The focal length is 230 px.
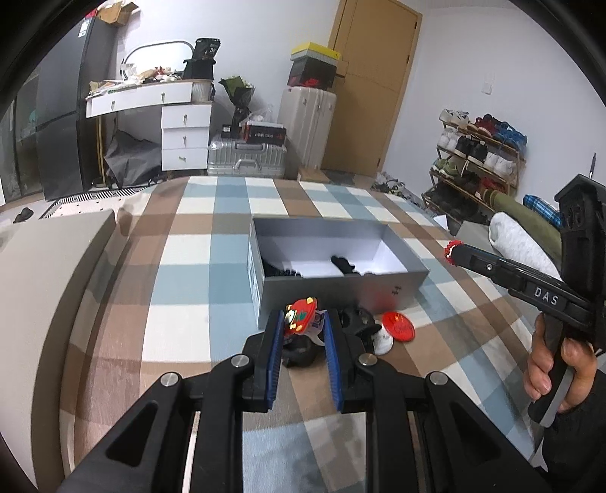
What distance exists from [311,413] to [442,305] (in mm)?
240

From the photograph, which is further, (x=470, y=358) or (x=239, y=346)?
(x=470, y=358)

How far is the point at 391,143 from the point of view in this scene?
2.12 meters

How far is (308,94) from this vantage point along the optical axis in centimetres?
123.9

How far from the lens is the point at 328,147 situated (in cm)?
201.8

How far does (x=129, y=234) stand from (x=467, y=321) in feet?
1.65

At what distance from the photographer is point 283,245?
27.4 cm

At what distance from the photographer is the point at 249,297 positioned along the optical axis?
235 millimetres

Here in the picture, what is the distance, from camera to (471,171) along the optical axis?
123.6cm

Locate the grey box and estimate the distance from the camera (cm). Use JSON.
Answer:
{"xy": [341, 290], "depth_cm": 20.3}

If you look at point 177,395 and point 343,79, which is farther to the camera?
point 343,79

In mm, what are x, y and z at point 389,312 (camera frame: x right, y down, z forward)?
(98, 60, 247)

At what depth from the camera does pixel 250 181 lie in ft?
1.60

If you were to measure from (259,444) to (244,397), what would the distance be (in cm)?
10.6

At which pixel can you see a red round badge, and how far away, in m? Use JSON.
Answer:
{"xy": [398, 325], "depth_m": 0.232}

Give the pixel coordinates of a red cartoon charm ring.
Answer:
[300,316]

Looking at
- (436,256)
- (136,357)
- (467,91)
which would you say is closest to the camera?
(136,357)

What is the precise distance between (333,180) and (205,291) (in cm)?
188.7

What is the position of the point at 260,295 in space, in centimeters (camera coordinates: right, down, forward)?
(-3.5, 2.9, 18.7)

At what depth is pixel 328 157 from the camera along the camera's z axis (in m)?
2.09
